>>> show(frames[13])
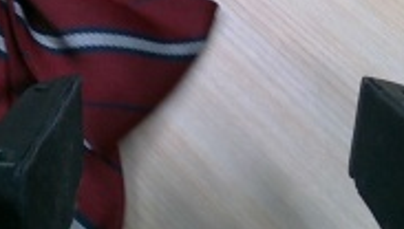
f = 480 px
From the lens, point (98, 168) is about 12 cm away.
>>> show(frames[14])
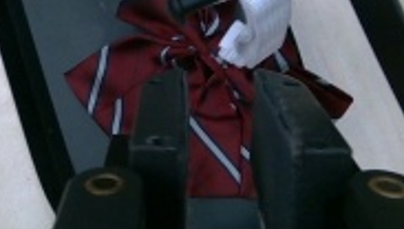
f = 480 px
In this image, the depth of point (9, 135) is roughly 29 cm.
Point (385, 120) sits 29 cm from the camera.
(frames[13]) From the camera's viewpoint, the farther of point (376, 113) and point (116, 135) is point (116, 135).
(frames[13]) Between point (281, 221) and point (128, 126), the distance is 5 cm.
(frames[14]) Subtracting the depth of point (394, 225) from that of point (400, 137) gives 23 cm.
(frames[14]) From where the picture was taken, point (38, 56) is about 28 cm away.
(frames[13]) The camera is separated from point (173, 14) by 14 cm.
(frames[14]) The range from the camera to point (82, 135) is 28 cm.
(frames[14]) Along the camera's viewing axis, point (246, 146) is 28 cm out.
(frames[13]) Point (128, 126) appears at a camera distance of 13 cm.
